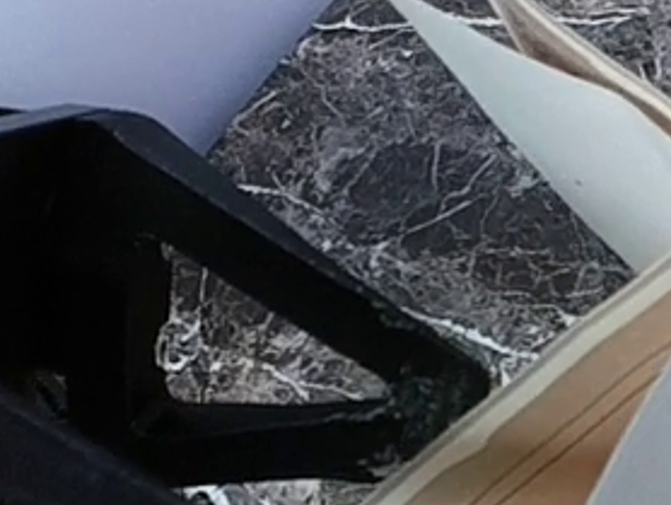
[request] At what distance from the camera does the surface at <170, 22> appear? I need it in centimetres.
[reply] roughly 64.9 centimetres
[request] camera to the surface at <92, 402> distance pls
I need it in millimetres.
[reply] roughly 142 millimetres
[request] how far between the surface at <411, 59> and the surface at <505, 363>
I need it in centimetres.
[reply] roughly 26.4 centimetres
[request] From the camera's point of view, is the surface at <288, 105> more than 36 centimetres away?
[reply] yes
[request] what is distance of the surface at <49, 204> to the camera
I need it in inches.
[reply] roughly 5.2 inches
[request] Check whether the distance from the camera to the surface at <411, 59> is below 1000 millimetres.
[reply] yes
